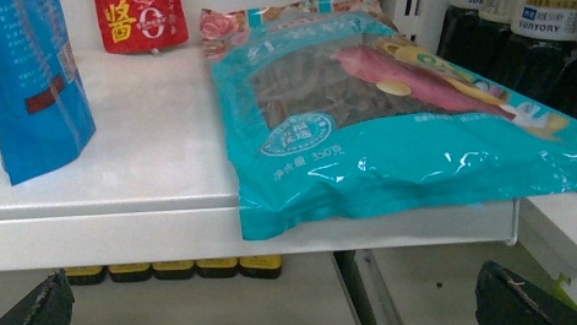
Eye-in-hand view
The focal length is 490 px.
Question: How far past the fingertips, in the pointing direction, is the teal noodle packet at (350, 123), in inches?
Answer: 7.0 inches

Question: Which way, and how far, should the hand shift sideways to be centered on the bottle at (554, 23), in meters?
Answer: Right 0.258 meters

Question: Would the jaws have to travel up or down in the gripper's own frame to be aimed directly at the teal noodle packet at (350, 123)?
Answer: Down

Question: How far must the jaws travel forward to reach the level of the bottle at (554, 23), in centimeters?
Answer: 32.6 centimeters

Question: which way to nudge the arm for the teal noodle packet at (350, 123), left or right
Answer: Right

